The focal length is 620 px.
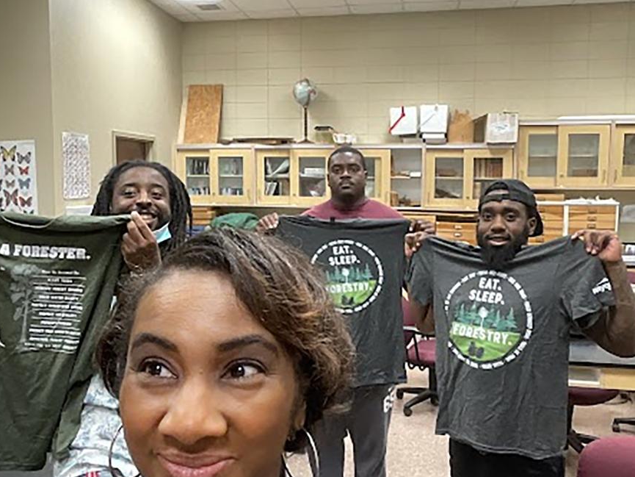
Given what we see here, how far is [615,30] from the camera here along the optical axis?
5826 mm

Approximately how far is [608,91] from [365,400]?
461 centimetres

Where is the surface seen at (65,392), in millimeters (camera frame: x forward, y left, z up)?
(1666, 683, -418)

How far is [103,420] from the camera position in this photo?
1496mm

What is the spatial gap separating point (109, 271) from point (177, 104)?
4.89 metres

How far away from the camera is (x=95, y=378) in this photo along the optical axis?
1.61 metres

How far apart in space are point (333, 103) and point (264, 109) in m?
0.71

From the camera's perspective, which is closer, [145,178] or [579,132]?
[145,178]

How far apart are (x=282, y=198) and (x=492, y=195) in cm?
398

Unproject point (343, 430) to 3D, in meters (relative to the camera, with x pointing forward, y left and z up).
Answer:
(2.63, -0.11, -0.81)

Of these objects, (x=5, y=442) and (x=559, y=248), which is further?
(x=559, y=248)

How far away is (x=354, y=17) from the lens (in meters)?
6.14

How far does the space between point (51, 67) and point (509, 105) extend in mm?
4067

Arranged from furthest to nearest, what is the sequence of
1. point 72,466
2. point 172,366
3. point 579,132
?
point 579,132
point 72,466
point 172,366

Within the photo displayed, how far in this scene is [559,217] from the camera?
5499mm

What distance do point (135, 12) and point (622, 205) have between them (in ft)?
15.5

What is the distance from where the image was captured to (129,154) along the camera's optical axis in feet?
18.1

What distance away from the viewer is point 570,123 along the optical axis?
5.59 m

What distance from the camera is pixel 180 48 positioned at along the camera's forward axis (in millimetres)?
6380

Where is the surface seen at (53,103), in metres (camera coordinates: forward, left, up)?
(4.16, 1.77, 0.91)

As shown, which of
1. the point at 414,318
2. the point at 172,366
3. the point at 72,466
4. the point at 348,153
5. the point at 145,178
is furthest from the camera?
the point at 348,153

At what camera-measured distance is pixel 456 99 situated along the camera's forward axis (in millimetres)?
6060

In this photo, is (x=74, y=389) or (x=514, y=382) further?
(x=514, y=382)
